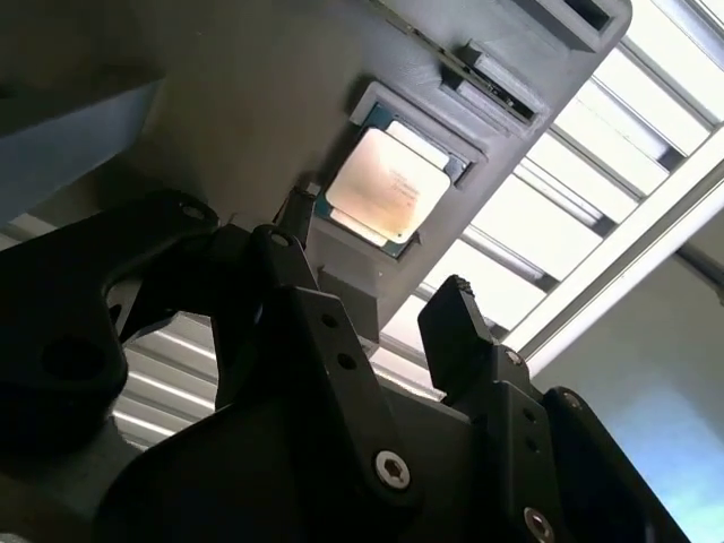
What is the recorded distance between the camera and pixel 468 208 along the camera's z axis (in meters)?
0.21

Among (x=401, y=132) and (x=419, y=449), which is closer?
(x=419, y=449)

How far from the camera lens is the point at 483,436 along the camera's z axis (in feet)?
0.29

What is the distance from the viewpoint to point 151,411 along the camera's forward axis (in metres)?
0.28

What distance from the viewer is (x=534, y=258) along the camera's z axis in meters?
0.23

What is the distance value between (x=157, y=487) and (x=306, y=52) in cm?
16.2

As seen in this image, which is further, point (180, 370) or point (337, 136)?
point (180, 370)

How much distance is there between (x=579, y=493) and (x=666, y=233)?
0.595ft

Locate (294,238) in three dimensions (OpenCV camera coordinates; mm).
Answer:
(-17, -8, 117)

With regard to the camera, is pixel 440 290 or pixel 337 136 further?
pixel 337 136

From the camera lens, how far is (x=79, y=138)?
0.13 metres

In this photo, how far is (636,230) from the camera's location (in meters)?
0.22

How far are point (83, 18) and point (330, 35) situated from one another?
9.2 centimetres

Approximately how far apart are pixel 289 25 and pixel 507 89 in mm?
85

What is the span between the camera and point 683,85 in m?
0.19

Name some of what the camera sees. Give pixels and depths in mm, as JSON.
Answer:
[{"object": "cpu", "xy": [387, 184], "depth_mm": 186}]

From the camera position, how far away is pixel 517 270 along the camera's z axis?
0.24 metres

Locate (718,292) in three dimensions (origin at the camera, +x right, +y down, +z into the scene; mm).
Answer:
(326, 20, 404)
